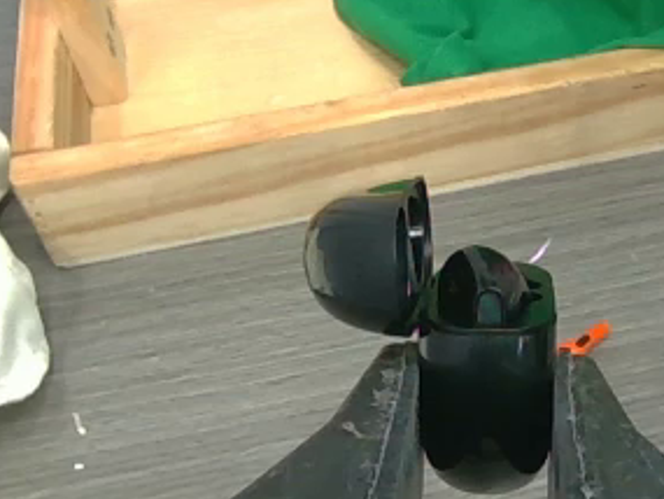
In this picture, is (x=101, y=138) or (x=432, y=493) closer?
(x=432, y=493)

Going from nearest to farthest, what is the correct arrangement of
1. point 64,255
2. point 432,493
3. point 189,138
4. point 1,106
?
point 432,493, point 189,138, point 64,255, point 1,106

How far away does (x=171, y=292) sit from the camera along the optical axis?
38.6 cm

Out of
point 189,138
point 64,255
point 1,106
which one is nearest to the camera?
point 189,138

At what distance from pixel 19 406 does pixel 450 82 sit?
20.6 centimetres

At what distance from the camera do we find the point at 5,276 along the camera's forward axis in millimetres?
348

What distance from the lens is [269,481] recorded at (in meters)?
0.09

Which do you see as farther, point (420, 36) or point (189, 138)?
point (420, 36)

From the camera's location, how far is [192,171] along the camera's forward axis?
0.37 metres

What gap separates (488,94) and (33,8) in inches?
8.11

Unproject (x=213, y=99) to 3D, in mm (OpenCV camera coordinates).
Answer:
(-55, -72, 456)

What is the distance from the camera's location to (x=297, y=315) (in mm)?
371

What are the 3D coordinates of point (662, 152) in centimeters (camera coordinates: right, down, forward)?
(15.2, -4.5, 40.6)

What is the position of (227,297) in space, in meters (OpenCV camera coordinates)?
(-0.041, 0.019, 0.381)

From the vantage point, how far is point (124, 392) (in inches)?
14.05

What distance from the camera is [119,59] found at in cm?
46.3

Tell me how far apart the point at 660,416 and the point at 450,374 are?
0.22 meters

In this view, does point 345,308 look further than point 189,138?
No

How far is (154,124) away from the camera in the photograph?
0.45 metres

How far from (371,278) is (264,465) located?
21.6 centimetres

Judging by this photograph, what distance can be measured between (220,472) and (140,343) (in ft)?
0.22

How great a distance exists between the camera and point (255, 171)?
0.38m

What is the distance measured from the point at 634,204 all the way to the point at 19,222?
0.27 m
